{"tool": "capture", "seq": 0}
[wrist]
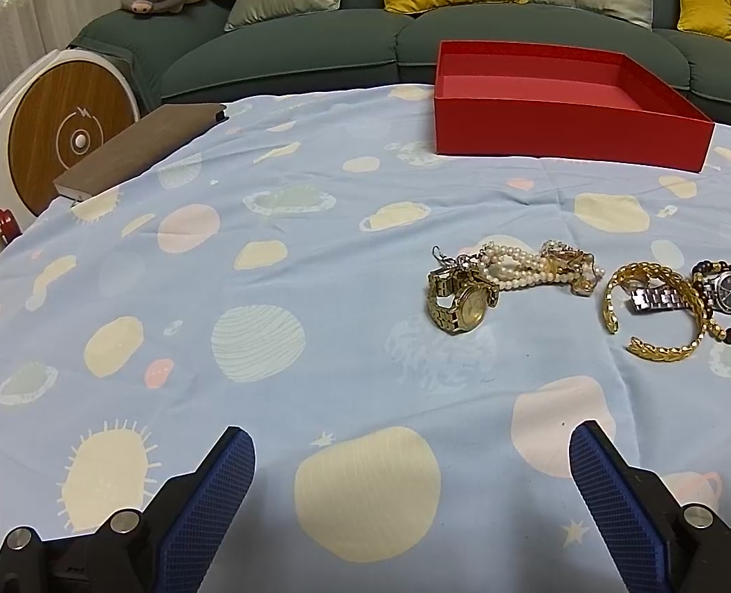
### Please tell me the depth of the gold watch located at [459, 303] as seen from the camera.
7.6 inches

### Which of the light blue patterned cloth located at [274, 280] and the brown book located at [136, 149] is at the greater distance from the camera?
the brown book

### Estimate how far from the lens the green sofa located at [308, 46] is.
36.5 inches

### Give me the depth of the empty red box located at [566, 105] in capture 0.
10.8 inches

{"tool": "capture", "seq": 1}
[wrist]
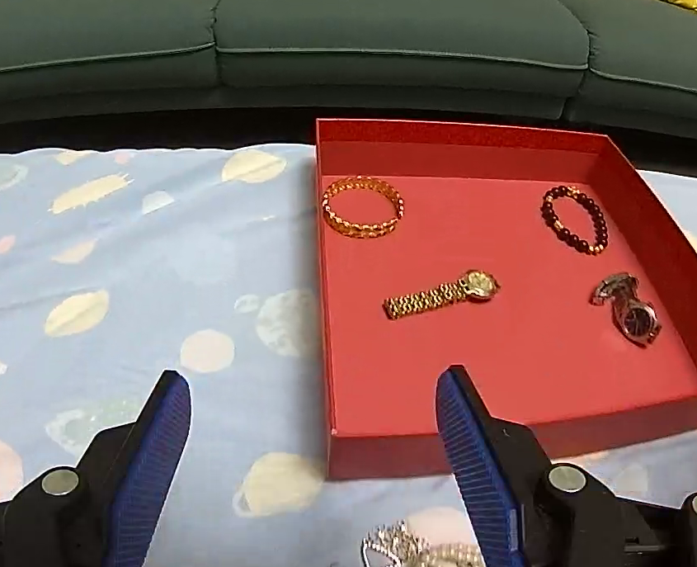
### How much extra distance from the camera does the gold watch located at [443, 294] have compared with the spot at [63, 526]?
9.2 inches

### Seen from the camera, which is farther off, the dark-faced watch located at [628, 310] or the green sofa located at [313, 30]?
the green sofa

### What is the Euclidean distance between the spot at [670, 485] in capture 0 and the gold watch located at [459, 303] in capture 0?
4.9 inches

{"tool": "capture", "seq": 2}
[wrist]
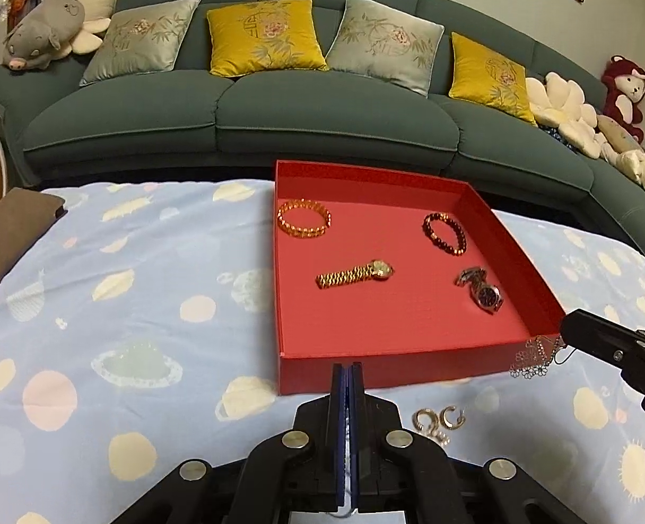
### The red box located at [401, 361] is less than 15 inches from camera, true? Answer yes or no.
yes

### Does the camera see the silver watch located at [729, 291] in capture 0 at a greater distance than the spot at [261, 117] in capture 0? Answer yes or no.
no

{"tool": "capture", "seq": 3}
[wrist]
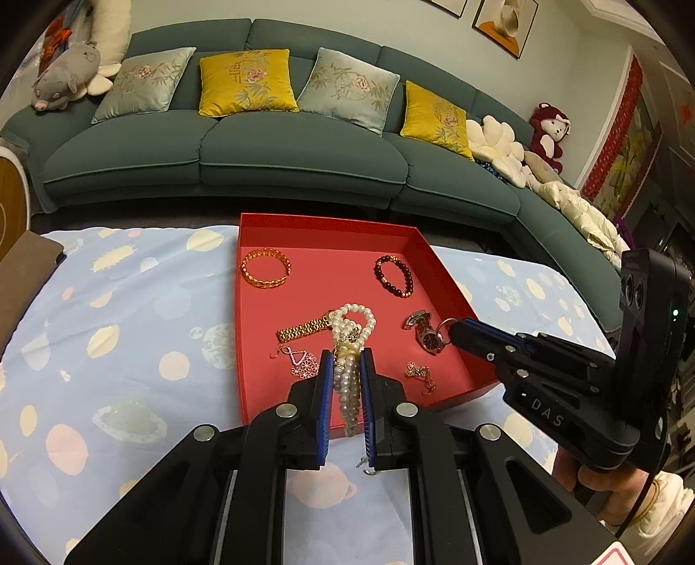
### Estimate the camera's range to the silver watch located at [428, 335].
10.9 inches

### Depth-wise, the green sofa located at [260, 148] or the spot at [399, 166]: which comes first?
the green sofa located at [260, 148]

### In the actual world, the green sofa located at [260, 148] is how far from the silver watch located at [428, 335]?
28.5 inches

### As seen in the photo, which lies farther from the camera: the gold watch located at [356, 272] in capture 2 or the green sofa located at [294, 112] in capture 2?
the green sofa

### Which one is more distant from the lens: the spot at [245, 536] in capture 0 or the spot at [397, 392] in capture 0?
the spot at [397, 392] in capture 0

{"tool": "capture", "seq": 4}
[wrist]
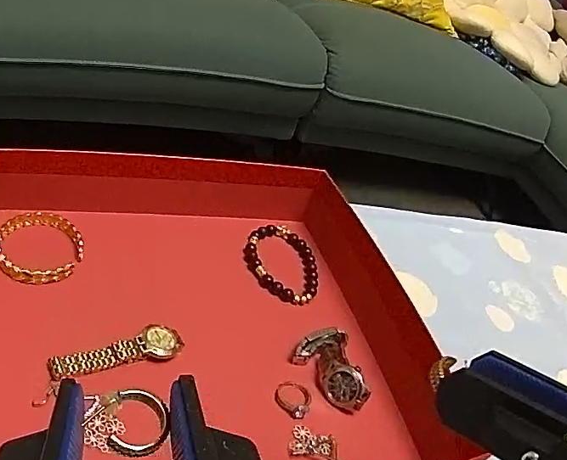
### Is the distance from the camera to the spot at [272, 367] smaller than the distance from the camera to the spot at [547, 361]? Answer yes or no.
yes

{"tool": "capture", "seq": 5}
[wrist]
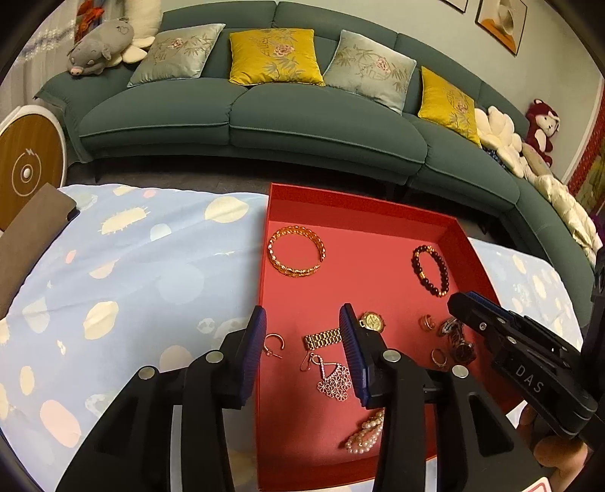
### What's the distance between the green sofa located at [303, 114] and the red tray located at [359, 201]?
22.3 inches

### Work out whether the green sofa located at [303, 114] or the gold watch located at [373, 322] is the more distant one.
the green sofa

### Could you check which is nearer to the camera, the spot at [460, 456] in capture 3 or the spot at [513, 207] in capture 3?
the spot at [460, 456] in capture 3

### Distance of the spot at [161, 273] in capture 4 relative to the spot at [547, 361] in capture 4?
12.7 inches

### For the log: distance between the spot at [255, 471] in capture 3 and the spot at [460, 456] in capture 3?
2.2 inches

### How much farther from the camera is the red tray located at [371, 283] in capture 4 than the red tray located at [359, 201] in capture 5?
4.0 inches

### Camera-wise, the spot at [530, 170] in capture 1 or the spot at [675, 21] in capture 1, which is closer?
the spot at [530, 170] in capture 1

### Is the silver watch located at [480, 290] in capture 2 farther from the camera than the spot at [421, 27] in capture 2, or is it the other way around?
the spot at [421, 27] in capture 2

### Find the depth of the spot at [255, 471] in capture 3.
2.1 inches

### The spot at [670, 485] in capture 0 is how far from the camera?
4.8 inches

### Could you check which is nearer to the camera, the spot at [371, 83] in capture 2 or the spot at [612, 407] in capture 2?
the spot at [612, 407] in capture 2

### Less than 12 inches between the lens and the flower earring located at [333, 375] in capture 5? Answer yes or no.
yes

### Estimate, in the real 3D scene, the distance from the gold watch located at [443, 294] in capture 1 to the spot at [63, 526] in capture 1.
10.0 inches

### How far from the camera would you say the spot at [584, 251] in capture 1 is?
13.3 inches

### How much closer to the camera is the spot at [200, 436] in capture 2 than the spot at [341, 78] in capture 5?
27.0 inches

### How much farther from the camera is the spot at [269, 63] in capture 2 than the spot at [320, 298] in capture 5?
30.6 inches

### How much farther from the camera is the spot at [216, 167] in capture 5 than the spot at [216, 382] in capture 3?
30.2 inches

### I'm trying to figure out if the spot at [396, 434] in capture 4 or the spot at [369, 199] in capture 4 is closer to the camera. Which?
the spot at [396, 434] in capture 4

